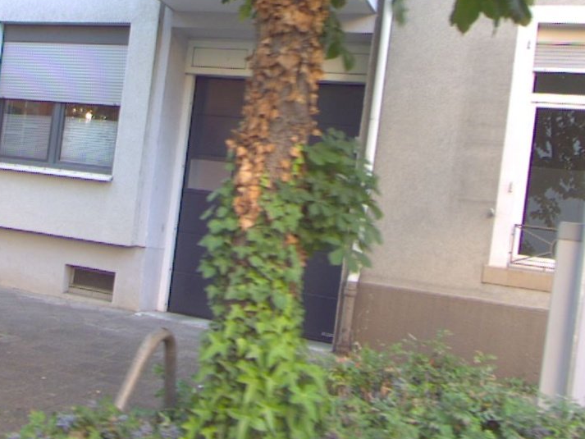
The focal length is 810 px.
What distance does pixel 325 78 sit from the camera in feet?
10.9

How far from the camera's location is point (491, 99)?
341 inches

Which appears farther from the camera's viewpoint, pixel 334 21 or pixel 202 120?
pixel 202 120

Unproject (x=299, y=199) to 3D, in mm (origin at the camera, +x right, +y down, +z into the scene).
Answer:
(21, -76, 3269)

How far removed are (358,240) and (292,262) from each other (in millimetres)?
279

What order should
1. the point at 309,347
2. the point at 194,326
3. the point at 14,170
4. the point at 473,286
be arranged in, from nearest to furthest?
the point at 309,347 < the point at 473,286 < the point at 194,326 < the point at 14,170

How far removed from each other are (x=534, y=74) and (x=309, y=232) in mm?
6048

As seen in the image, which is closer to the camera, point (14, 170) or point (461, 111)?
point (461, 111)

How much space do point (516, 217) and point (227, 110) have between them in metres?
3.85

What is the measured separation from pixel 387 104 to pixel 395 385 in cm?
402

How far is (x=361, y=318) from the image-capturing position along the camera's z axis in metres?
9.00

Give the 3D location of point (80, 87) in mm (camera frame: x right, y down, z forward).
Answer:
(-2797, -1677, 10479)

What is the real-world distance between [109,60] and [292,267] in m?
7.73

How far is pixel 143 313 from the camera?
10.2 m

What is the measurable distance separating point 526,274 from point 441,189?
1.20 meters

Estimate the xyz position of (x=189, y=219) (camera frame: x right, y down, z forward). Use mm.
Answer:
(-1359, -3, 10539)

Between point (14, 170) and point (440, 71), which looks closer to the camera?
point (440, 71)

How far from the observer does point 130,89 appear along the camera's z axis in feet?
33.1

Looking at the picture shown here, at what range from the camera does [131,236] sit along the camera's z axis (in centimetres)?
1001

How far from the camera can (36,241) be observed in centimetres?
1066

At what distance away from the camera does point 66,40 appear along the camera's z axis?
10581mm

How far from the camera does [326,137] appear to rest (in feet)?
11.1

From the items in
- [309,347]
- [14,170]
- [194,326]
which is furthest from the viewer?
[14,170]
